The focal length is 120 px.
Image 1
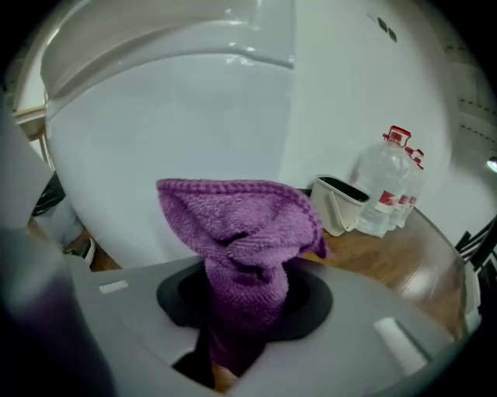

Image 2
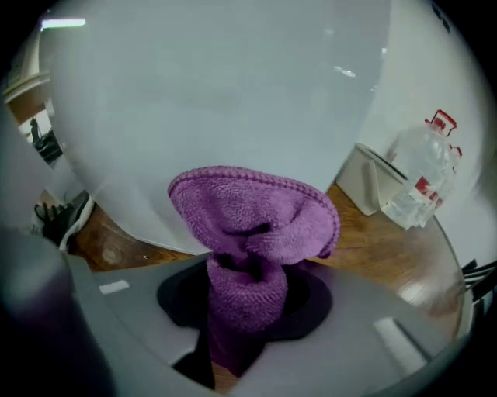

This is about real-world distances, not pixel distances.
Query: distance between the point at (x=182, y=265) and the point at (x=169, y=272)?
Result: I'd say 0.4 inches.
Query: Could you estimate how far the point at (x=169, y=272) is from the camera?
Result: I'd say 2.1 inches.
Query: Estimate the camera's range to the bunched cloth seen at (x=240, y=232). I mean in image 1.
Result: It's roughly 2.5 inches from the lens.
